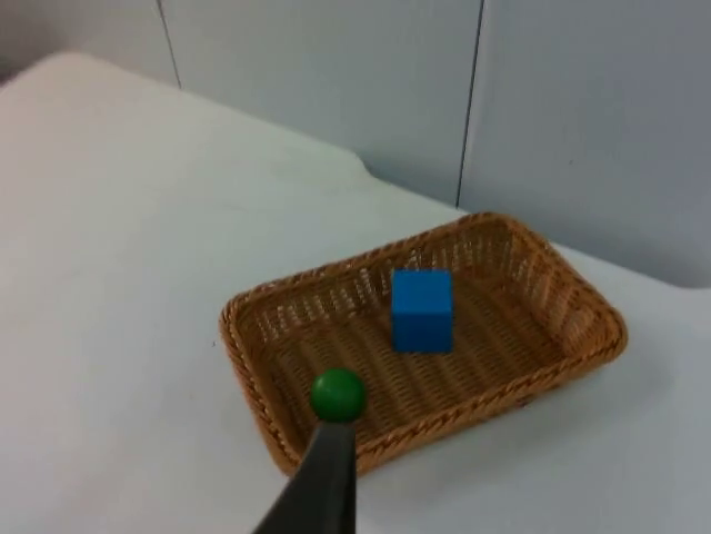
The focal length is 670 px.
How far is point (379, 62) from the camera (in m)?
0.714
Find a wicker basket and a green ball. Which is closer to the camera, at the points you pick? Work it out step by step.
Wicker basket: at (534, 327), depth ~ 61.3 cm
Green ball: at (337, 389), depth ~ 52.7 cm
Compare the depths: 52.7 < 61.3
Closer to the camera: green ball
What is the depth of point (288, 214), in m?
0.752
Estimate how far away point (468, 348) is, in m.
0.597
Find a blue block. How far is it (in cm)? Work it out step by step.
Position in the image: (423, 310)
Edges: (422, 270), (422, 352)
Size in the image = 352 - 270 = 82 px
True size ~ 7.1 cm
Depth = focal length * true size / size in the image = 670 * 7.1 / 82 = 58.0 cm
